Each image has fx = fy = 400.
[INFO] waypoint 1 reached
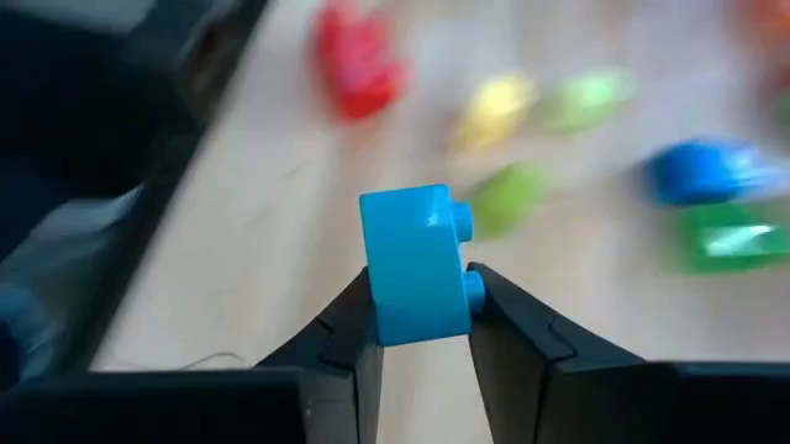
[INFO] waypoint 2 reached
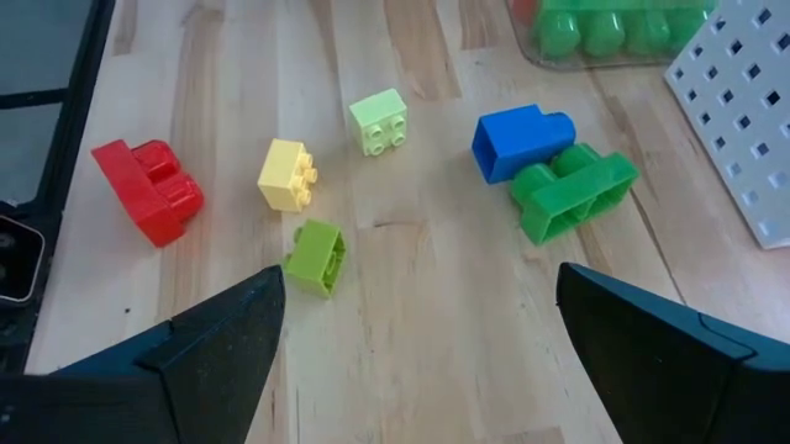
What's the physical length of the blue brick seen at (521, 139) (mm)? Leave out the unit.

62

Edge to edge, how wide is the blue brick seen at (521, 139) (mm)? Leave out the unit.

36

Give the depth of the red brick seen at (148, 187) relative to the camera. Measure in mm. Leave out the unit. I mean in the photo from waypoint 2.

227

